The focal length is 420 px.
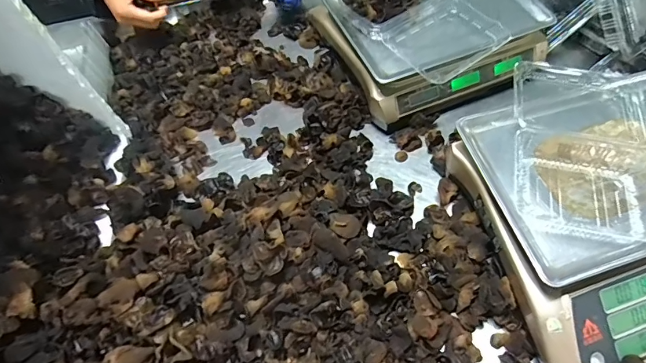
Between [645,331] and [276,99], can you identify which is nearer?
[645,331]

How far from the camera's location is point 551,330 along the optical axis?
17.77 inches

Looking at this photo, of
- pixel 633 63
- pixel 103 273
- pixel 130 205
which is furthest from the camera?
pixel 633 63

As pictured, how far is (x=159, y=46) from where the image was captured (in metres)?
0.83

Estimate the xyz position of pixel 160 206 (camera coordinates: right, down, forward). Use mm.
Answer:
(-231, 36, 649)

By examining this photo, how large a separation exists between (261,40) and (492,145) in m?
0.53

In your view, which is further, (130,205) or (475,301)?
(130,205)

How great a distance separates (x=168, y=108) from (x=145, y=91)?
0.08 m

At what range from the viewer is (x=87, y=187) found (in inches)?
24.48

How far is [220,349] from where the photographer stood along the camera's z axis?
0.49m

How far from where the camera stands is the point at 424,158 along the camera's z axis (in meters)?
0.67

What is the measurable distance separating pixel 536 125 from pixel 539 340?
271 millimetres

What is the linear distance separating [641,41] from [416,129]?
1.374 feet

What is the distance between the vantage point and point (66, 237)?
584 millimetres

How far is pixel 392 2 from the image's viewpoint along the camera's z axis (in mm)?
678

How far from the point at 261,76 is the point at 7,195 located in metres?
0.41

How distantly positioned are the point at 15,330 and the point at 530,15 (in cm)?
83.3

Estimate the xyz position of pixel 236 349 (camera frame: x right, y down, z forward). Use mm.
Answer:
(-96, 194, 506)

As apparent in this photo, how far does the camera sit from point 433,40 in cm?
70.3

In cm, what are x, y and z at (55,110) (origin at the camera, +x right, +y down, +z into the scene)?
(-35.5, -9.7, 61.7)

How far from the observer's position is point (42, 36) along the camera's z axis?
54.5cm

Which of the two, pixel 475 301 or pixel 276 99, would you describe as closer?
pixel 475 301

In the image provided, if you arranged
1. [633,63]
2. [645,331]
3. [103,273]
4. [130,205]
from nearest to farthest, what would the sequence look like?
[645,331] → [103,273] → [130,205] → [633,63]
